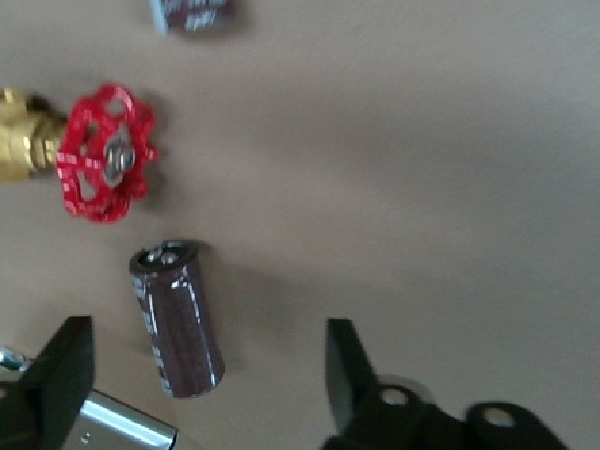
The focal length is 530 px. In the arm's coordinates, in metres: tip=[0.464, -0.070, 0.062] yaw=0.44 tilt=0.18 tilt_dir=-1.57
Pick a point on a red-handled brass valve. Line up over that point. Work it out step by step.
Red-handled brass valve: pixel (75, 155)
Going straight down, the gripper lands at: (230, 258)
Error right in the picture: about -0.046 m
Error up in the picture: about 0.059 m
Picture right, in the arm's axes = (cos(yaw), sin(yaw)) = (cos(0.44), sin(0.44)) = (0.905, 0.426)
Picture up, in the arm's axes = (-sin(yaw), cos(yaw)) = (-0.426, 0.905)
Move = error right * picture right + error up * picture up = -0.046 * (0.905, 0.426) + 0.059 * (-0.426, 0.905) = (-0.067, 0.034) m
Goal = tip + move = (0.464, -0.070) + (-0.067, 0.034) = (0.397, -0.036) m
Length of the move = sqrt((-0.067)^2 + 0.034^2) = 0.075 m
Lined up to begin with (within 0.02 m)? 0.075 >= 0.02, so no
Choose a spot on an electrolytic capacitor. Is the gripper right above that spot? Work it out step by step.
Electrolytic capacitor: pixel (176, 317)
Going straight down, the gripper lands at: (230, 258)
Error right in the picture: about -0.021 m
Error up in the picture: about -0.016 m
Picture right, in the arm's axes = (cos(yaw), sin(yaw)) = (cos(0.44), sin(0.44)) = (0.905, 0.426)
Picture up, in the arm's axes = (-sin(yaw), cos(yaw)) = (-0.426, 0.905)
Move = error right * picture right + error up * picture up = -0.021 * (0.905, 0.426) + (-0.016) * (-0.426, 0.905) = (-0.012, -0.023) m
Goal = tip + move = (0.464, -0.070) + (-0.012, -0.023) = (0.452, -0.093) m
Length of the move = sqrt((-0.012)^2 + (-0.023)^2) = 0.026 m
Lined up (within 0.02 m)? 0.026 >= 0.02, so no
